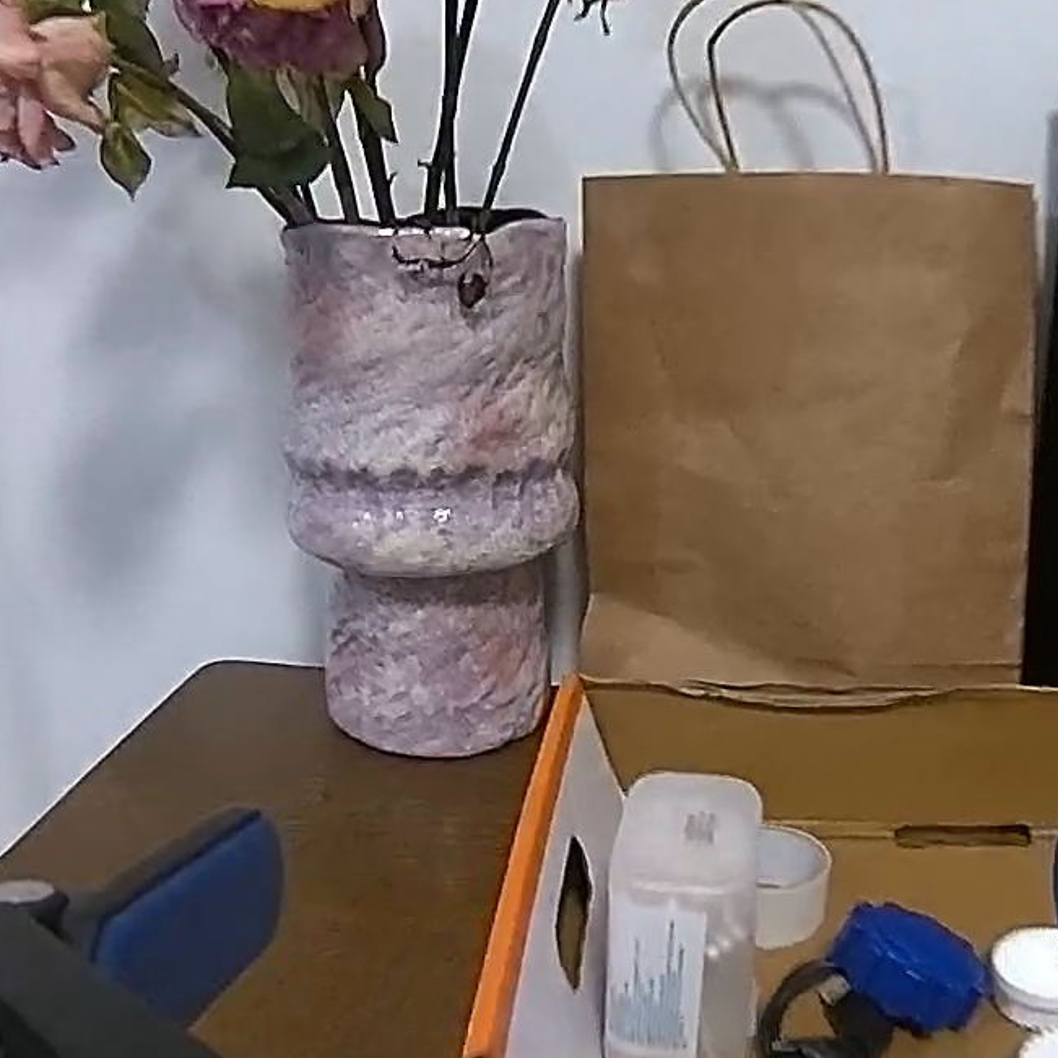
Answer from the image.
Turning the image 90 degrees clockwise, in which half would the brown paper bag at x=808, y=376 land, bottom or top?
bottom
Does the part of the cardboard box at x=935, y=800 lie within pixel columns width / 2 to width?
yes
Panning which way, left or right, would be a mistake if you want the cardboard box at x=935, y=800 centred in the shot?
left
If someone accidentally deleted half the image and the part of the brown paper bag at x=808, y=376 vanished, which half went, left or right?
right
